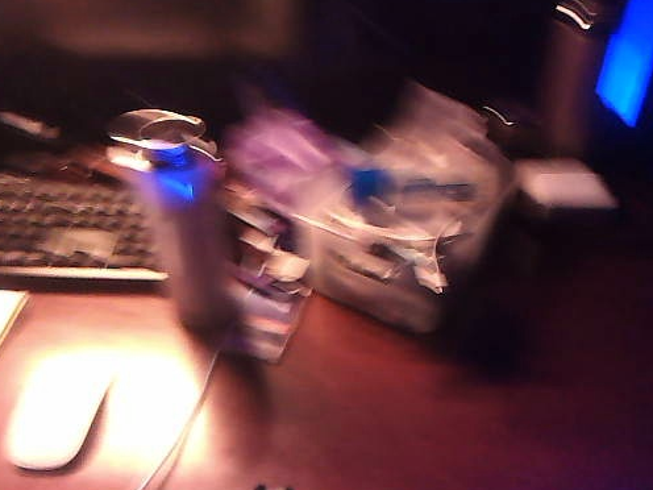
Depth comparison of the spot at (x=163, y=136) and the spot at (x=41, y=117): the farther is the spot at (x=41, y=117).
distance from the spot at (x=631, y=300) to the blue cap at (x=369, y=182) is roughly 29 cm
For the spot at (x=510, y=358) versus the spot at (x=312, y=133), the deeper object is the spot at (x=312, y=133).
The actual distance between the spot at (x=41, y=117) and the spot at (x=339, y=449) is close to 67 cm.
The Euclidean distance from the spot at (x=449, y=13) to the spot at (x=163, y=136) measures 61 cm.
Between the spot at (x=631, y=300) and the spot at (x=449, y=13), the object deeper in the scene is the spot at (x=449, y=13).
